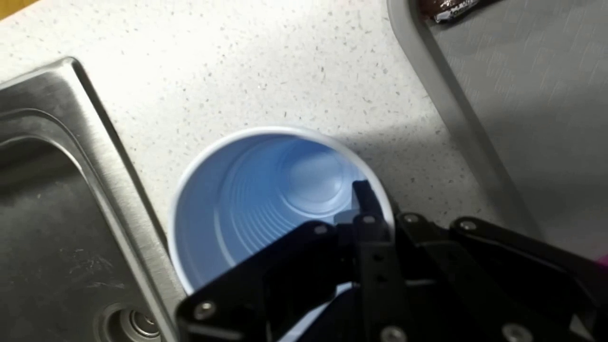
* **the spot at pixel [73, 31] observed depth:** 244 mm.
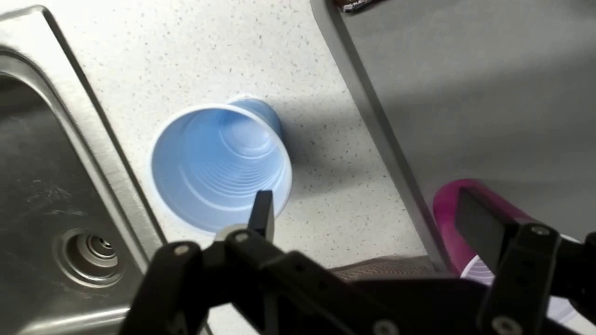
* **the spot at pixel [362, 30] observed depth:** 281 mm.
